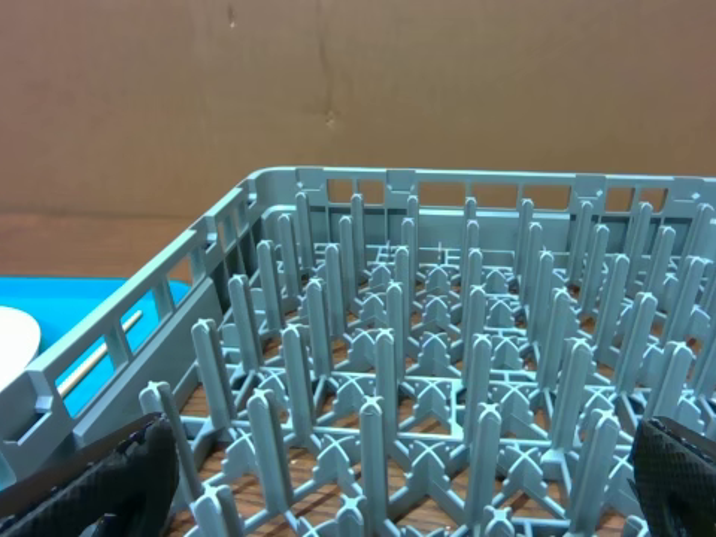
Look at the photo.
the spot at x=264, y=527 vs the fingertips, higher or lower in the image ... lower
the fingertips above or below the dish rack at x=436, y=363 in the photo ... below
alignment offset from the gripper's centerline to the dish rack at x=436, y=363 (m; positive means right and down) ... [0.02, 0.14]
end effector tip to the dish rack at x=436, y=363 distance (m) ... 0.27
